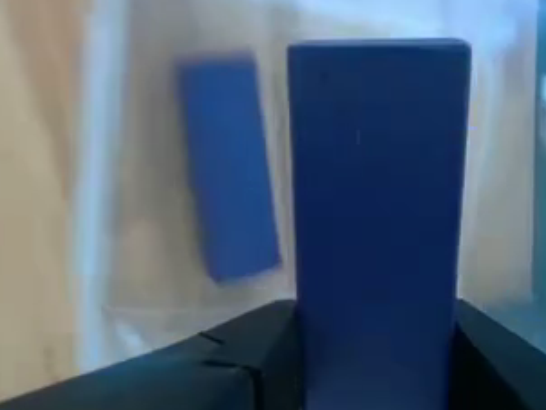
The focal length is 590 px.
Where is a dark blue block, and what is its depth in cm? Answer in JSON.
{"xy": [378, 89], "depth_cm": 7.7}
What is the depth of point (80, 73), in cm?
18.4
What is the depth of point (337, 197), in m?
0.08
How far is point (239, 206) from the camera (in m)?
0.22
